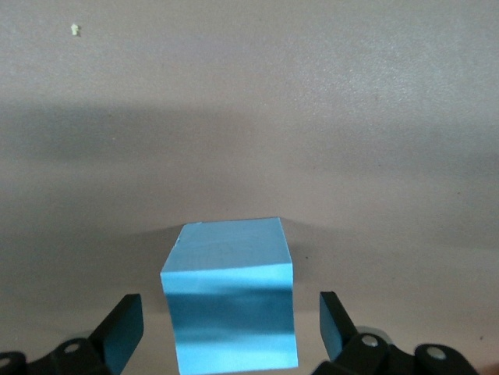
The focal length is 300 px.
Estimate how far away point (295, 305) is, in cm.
20.8
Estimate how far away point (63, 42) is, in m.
0.162
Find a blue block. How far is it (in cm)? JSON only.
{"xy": [231, 301], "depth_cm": 13.4}
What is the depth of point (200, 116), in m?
0.174
